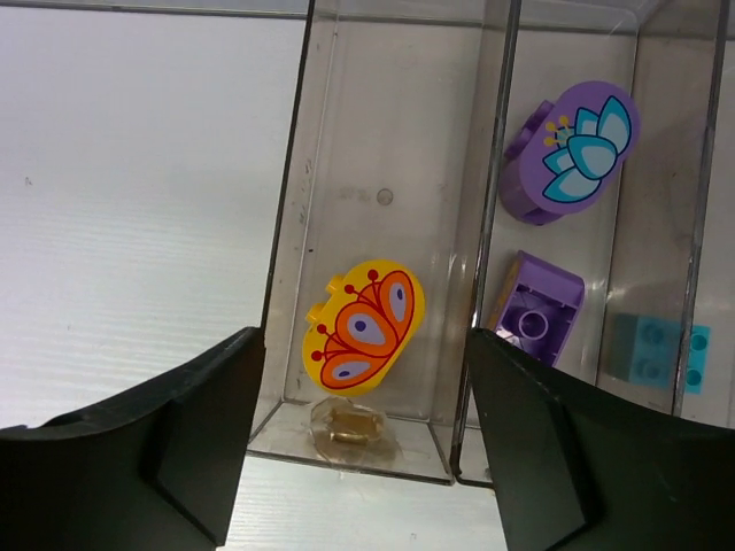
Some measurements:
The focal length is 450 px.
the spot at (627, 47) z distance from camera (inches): 9.1
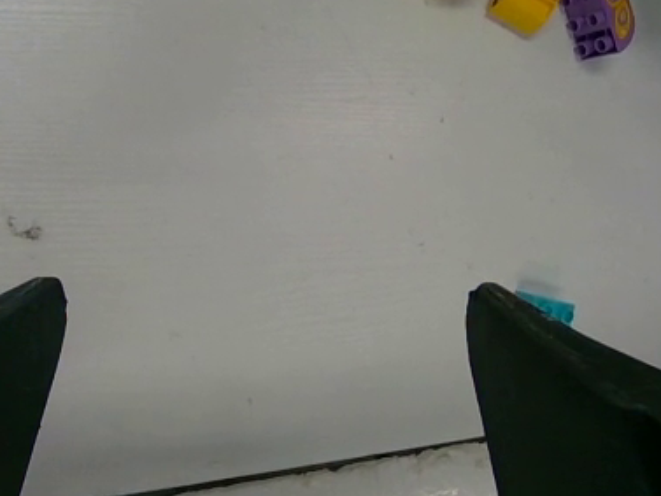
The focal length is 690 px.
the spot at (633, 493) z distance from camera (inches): 3.2
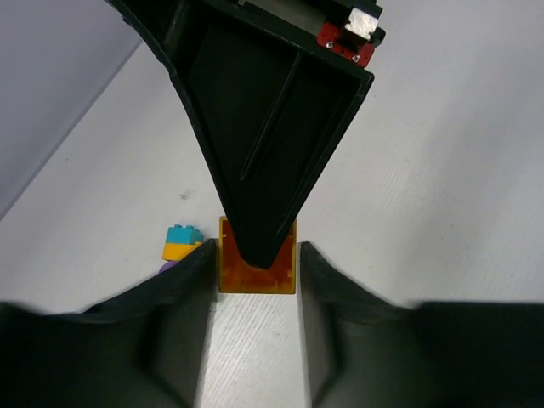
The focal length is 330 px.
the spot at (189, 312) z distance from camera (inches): 4.1
